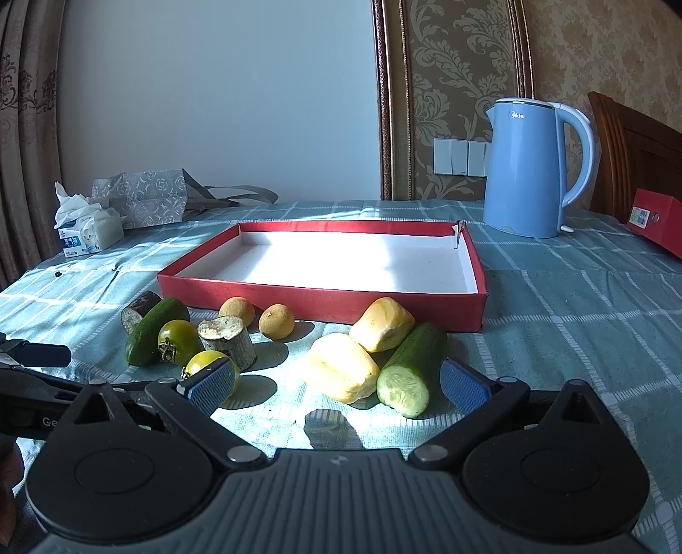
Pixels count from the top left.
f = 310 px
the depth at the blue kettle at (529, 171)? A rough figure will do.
0.42m
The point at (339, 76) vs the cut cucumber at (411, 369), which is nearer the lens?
The cut cucumber at (411, 369)
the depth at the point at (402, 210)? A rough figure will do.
0.61m
